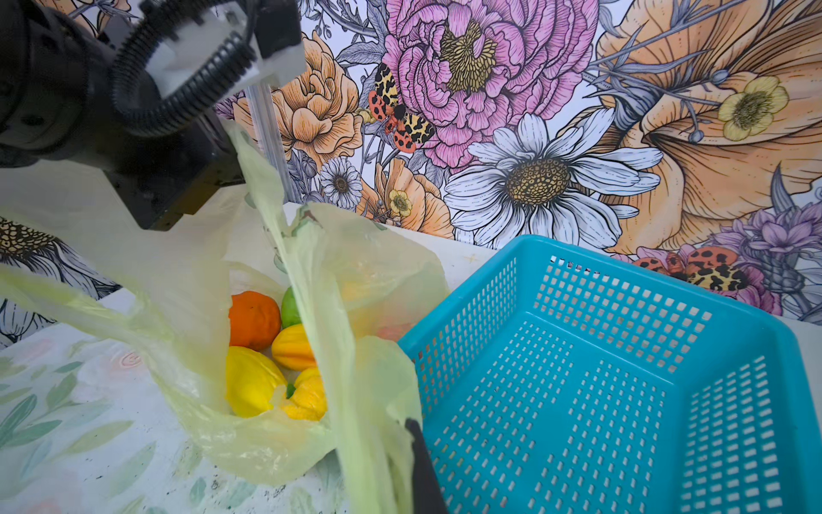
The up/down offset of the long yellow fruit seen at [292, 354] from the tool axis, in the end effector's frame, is 149 mm down.
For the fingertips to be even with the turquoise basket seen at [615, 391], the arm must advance 175 mm.
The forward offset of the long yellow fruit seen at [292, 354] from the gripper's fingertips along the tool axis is 205 mm.
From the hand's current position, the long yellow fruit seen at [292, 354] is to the left.
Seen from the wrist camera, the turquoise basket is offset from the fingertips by 249 mm to the right.
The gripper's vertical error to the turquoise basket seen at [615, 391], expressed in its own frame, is 178 mm down.
